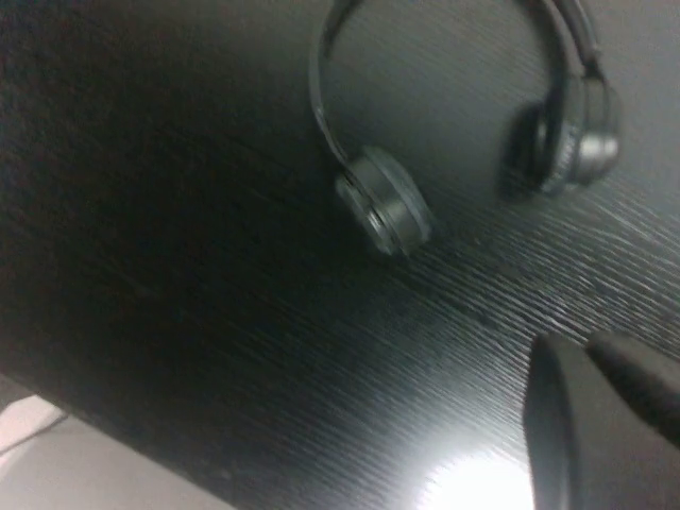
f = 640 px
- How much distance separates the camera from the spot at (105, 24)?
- The camera is 438 millimeters from the spot at (105, 24).
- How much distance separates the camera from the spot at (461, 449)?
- The camera is 425 millimeters from the spot at (461, 449).
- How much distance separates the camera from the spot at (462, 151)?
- The camera is 435 millimeters from the spot at (462, 151).
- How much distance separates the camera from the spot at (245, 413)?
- The camera is 428 millimeters from the spot at (245, 413).
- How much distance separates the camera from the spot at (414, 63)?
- The camera is 435 millimeters from the spot at (414, 63).
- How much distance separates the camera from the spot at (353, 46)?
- The camera is 436 millimeters from the spot at (353, 46).
